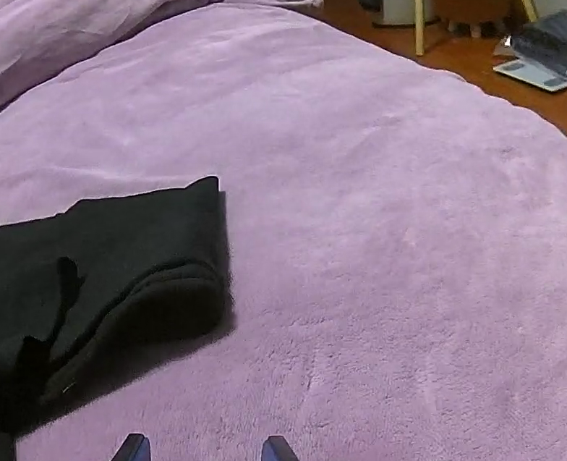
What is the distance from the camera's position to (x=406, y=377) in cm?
17.8

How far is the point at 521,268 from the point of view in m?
0.209

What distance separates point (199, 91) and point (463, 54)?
5.413 ft

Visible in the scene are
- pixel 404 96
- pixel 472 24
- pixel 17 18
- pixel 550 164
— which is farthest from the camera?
pixel 472 24

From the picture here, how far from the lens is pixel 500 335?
0.183 m

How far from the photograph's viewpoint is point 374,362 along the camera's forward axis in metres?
0.187

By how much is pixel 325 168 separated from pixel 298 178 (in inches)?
0.68

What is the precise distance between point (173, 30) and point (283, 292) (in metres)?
0.694

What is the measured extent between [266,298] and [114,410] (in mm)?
79

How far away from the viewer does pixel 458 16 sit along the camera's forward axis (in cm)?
191.6

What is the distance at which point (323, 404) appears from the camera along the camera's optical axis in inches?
6.95

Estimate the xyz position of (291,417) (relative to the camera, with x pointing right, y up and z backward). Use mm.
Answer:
(4, -63, -176)

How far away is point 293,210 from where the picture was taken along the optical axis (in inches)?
11.13

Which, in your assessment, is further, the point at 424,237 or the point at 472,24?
the point at 472,24

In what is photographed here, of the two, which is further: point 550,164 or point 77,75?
point 77,75

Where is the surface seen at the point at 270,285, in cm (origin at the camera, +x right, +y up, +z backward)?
(-0.6, -2.4, -23.7)

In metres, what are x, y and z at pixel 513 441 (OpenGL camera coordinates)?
(0.074, -0.061, -0.147)

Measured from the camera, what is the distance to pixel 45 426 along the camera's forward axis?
196 millimetres

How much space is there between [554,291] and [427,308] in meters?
0.054

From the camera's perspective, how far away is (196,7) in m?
0.933

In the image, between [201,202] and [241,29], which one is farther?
[241,29]

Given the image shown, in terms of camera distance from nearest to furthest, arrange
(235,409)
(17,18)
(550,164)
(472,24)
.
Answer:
1. (235,409)
2. (550,164)
3. (17,18)
4. (472,24)

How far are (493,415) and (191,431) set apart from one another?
10.5 centimetres
